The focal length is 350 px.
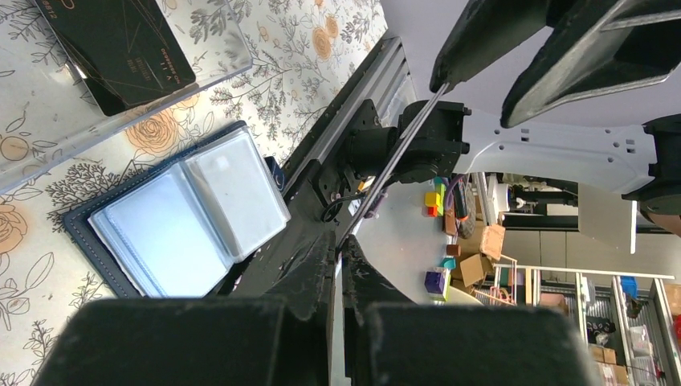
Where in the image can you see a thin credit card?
(393, 157)

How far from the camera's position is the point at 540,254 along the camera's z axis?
416.7 centimetres

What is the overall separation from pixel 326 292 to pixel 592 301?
4546 millimetres

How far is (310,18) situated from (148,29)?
0.22 m

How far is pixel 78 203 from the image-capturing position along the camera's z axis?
203 mm

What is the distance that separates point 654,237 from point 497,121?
15.708 feet

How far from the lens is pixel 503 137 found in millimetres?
375

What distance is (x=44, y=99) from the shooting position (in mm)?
191

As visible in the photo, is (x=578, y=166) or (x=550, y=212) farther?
(x=550, y=212)

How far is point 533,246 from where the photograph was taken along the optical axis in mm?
4267

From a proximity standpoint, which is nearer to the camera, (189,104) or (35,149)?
(35,149)

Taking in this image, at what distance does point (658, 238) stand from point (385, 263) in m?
4.71

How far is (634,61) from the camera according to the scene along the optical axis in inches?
4.82

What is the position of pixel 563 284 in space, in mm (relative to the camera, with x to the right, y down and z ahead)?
(2508, 991, 3878)

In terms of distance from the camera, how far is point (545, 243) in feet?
13.90

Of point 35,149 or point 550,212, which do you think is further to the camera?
point 550,212

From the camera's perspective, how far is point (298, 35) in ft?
1.29

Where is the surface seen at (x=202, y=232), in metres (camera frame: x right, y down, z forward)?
(-0.108, 0.028, 0.267)
